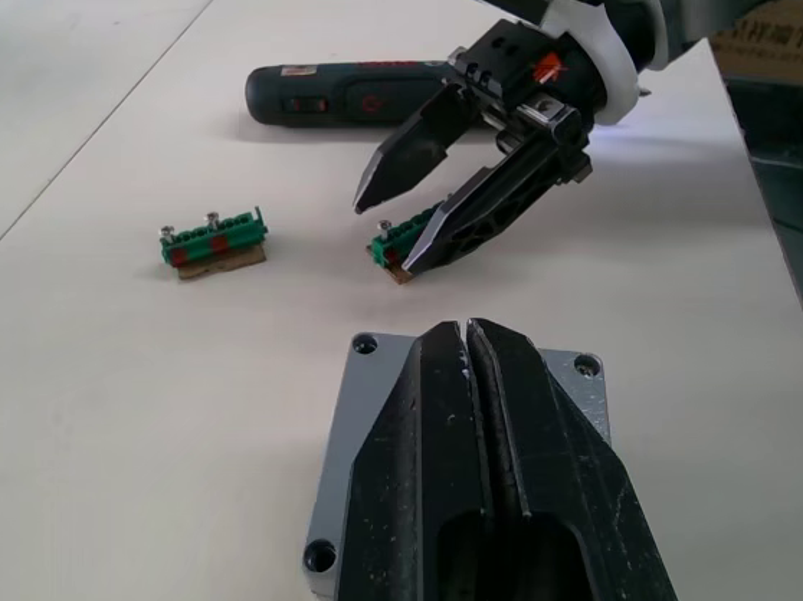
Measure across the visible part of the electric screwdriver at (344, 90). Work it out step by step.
Real size ≈ 3.4 cm
Edges: (344, 63), (344, 125)
Apparent size = 125 - 63 = 62 px
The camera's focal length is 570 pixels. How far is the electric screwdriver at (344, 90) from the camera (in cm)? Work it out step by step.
Distance = focal length * real size / apparent size = 570 * 3.4 / 62 = 31.3 cm
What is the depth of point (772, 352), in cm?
23.0
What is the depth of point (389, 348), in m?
0.181
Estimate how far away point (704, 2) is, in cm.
22.9
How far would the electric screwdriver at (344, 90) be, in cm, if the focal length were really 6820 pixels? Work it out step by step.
Distance = focal length * real size / apparent size = 6820 * 3.4 / 62 = 374.0 cm
